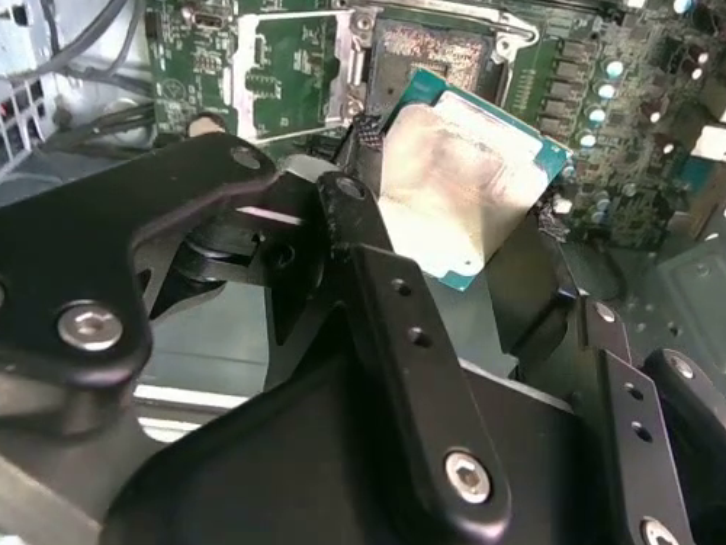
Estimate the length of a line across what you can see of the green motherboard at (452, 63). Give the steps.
Real size: about 28.6 cm
Edge pixels: (153, 63), (712, 63)
Apparent size = 712 - 153 = 559 px
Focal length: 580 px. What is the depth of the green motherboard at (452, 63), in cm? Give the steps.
Distance = focal length * real size / apparent size = 580 * 28.6 / 559 = 29.7 cm
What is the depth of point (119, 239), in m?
0.07
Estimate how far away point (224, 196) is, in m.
0.09
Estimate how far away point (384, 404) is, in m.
0.07
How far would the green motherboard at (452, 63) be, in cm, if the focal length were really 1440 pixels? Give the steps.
Distance = focal length * real size / apparent size = 1440 * 28.6 / 559 = 73.7 cm
